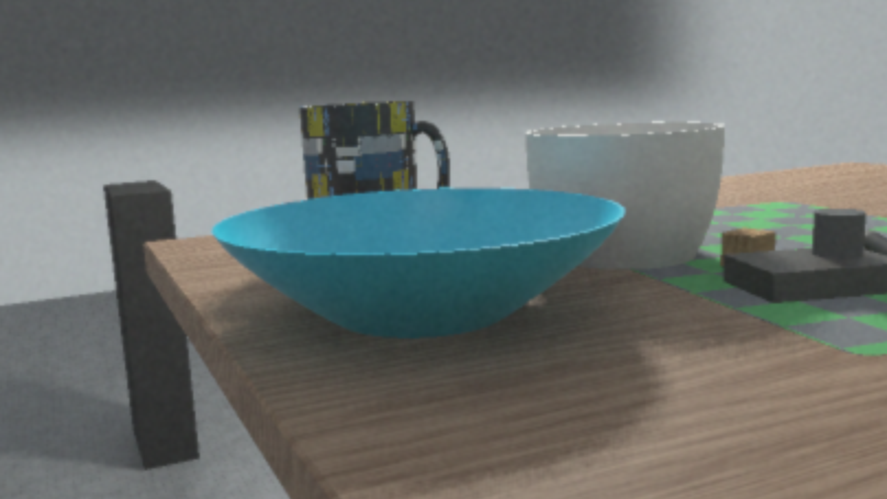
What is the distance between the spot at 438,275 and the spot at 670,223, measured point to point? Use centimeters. 23.6
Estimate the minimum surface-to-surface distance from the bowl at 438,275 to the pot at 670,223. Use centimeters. 2.0
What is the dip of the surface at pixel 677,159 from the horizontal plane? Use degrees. 88
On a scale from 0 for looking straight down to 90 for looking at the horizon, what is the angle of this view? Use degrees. 79
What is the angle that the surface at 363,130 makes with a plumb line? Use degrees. 0
